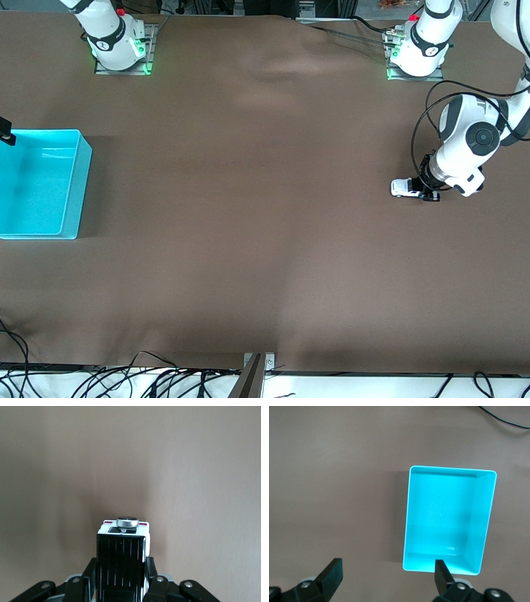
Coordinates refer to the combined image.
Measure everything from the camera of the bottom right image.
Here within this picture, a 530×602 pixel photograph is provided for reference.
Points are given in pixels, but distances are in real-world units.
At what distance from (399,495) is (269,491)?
0.466 meters

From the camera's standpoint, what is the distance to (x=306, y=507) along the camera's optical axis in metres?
0.565

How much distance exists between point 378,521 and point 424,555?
0.690 feet

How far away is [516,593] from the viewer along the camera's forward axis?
0.605 meters

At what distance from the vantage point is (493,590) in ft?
0.319

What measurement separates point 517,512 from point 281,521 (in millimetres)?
849

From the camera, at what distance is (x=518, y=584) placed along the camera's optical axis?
23.56 inches

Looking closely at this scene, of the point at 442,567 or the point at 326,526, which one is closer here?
the point at 442,567

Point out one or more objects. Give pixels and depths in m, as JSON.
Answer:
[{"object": "bin", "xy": [444, 516], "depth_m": 0.559}]

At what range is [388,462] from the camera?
0.530 meters

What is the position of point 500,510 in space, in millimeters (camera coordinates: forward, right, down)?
(549, 352, 20)

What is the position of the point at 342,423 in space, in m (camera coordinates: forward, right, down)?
(0.510, -0.189, -0.264)

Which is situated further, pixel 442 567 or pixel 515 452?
pixel 515 452

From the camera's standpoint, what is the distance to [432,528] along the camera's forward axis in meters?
0.569

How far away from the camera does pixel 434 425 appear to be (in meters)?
0.505

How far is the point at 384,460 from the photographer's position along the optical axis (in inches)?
20.81

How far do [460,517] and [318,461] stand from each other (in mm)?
531

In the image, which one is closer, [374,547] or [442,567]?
[442,567]
